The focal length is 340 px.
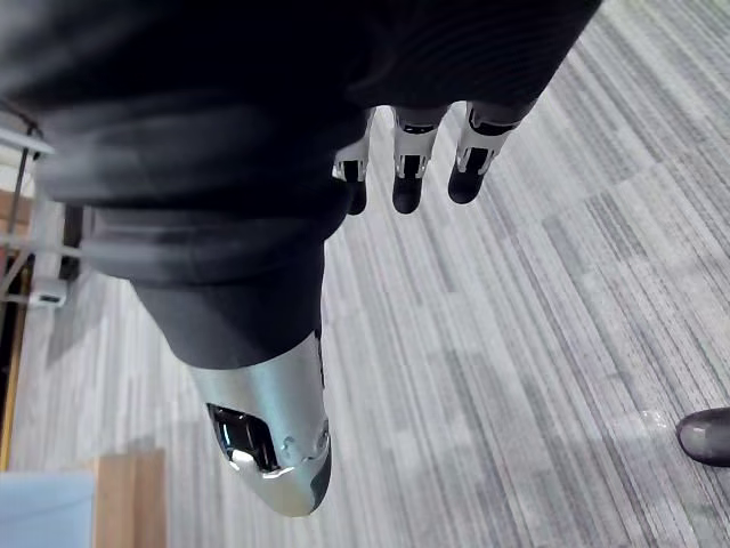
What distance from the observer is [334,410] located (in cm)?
79.4

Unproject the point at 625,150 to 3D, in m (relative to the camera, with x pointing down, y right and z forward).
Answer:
(-0.222, 0.441, 0.567)

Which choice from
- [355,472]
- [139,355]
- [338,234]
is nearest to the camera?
[355,472]

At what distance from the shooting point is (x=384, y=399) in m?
0.720

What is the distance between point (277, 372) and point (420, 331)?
662 millimetres

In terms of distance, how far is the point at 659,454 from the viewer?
461mm

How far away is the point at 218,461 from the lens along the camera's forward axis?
1002mm

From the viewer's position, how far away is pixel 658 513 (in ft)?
1.470

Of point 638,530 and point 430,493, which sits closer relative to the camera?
point 638,530

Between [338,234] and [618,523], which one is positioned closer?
[618,523]

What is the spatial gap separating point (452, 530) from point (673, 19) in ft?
3.066

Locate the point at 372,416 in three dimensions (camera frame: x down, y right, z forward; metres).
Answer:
(0.273, 0.035, 0.730)

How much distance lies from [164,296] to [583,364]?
623 millimetres

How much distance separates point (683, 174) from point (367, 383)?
25.45 inches

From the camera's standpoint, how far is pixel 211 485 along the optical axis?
3.281 feet

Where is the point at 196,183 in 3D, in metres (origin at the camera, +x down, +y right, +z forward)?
(-0.013, -0.020, 0.045)

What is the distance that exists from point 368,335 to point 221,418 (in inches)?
28.37

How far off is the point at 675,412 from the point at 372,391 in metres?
0.486

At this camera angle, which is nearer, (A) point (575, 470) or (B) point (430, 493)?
(A) point (575, 470)

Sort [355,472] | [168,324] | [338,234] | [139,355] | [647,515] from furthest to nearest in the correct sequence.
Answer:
1. [139,355]
2. [338,234]
3. [355,472]
4. [647,515]
5. [168,324]

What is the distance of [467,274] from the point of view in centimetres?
66.9

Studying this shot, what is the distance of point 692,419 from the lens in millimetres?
448

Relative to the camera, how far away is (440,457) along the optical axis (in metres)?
0.627
